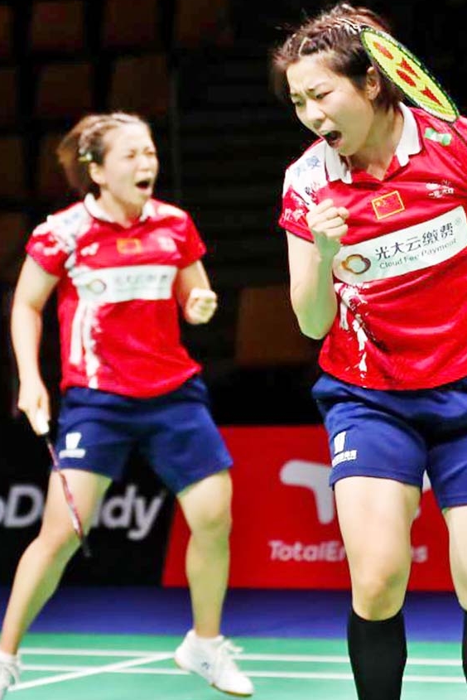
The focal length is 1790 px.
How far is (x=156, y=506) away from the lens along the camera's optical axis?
8.78 m

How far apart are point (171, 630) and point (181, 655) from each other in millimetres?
1629

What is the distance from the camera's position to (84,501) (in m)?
5.70

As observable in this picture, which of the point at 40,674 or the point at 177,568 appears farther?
the point at 177,568

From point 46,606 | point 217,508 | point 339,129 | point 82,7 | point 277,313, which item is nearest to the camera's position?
point 339,129

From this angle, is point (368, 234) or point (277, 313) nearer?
point (368, 234)

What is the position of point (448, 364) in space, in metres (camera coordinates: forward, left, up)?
(3.85, -0.46, -0.03)

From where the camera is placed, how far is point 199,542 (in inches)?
228

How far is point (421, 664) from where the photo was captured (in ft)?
20.8

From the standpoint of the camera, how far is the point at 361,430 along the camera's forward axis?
3842 millimetres

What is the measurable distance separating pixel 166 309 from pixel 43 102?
7.07m

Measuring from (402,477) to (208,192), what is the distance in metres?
8.12

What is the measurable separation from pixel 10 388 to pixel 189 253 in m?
4.14

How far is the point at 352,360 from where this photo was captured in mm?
3900

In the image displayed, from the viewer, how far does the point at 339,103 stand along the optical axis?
375 cm

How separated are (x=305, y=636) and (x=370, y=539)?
137 inches

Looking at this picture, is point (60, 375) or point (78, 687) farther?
point (60, 375)

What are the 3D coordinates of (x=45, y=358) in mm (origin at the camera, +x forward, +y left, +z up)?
(10990, 1154, -50)

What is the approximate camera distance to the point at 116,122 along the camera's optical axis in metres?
5.82

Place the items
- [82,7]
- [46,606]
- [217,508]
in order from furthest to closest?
[82,7]
[46,606]
[217,508]

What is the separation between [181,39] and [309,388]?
4250 millimetres

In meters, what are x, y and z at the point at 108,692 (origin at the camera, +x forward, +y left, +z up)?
(6.04, 0.42, -1.15)

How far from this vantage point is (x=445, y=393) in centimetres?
385
